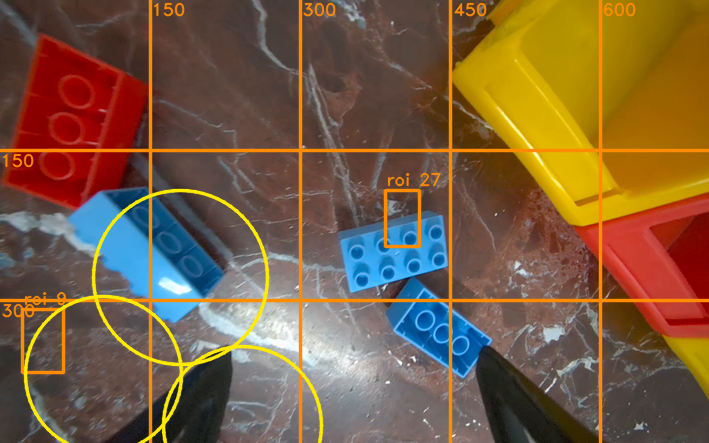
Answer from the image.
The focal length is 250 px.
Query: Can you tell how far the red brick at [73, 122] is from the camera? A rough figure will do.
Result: I'd estimate 11 cm.
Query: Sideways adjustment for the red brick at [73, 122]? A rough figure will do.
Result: Roughly 13 cm left.
